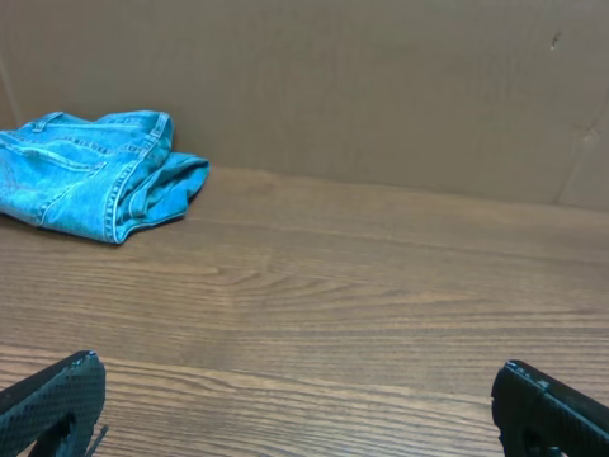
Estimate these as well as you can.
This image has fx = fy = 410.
**Question:** Give me the range from the camera to the point at (445, 296). A rough figure will do.
**Answer:** Around 402 mm.

**Question:** Between the point at (457, 334) and the point at (435, 363), how far is it? A rough figure will do.
**Answer:** Around 45 mm.

**Question:** Tell me the depth offset from the point at (20, 399) to the point at (468, 28). A rough figure will do.
**Answer:** Around 436 mm.

**Question:** How far from the camera would you say the point at (435, 363) is? A rough figure will do.
**Answer:** Around 325 mm.

**Question:** Estimate the camera's range to the point at (160, 208). A rough figure will do.
**Answer:** Around 454 mm.

